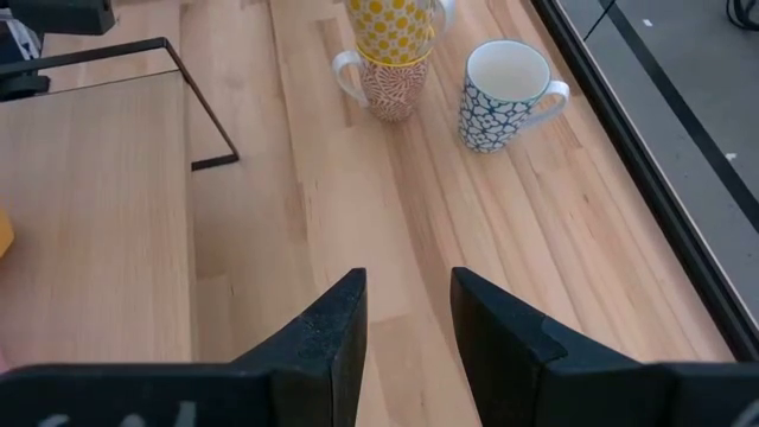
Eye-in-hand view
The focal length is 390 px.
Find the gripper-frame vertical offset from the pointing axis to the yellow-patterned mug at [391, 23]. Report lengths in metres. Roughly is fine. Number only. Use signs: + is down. -0.10
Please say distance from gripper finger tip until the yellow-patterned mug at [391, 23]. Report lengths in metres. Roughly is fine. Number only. 0.31
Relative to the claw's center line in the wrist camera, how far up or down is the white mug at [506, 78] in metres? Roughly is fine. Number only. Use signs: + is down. -0.05
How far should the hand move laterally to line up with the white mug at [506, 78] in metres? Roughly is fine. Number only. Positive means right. +0.13
